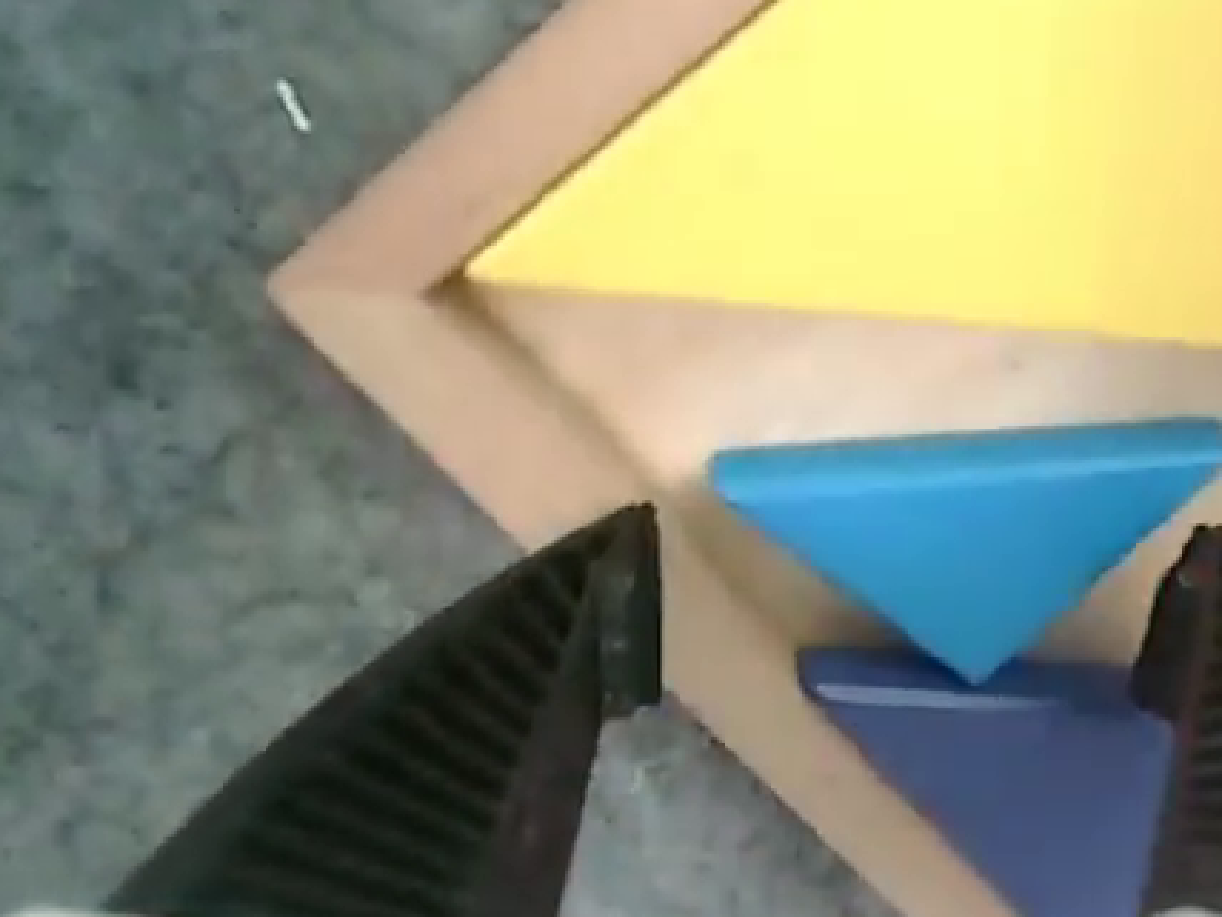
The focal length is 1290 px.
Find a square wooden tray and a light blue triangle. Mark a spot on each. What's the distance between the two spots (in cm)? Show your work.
Square wooden tray: at (569, 407), depth ≈ 12.3 cm
Light blue triangle: at (969, 538), depth ≈ 12.4 cm
Difference in the image plane ≈ 4.0 cm
Depth difference = 12.4 − 12.3 = 0.1 cm
Distance = √(difference in the image plane² + depth difference²) = √(4.0² + 0.1²) = 4.0 cm
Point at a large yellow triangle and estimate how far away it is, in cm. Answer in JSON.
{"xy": [1032, 107], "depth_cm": 10.6}
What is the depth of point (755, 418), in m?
0.126
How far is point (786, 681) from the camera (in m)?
0.133
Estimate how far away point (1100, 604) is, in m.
0.136
